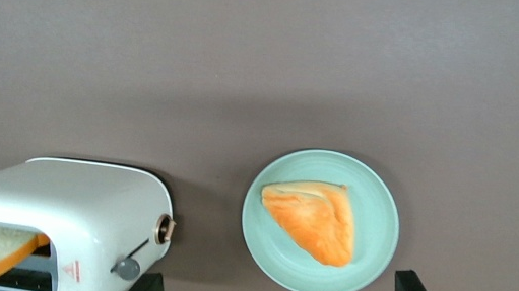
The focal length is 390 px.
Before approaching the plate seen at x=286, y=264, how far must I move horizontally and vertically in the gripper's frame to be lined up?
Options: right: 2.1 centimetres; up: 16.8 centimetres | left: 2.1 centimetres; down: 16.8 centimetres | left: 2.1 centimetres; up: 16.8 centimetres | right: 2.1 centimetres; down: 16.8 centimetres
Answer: left: 2.1 centimetres; down: 16.8 centimetres
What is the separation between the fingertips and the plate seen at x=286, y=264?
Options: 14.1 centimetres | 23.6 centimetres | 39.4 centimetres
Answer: 39.4 centimetres
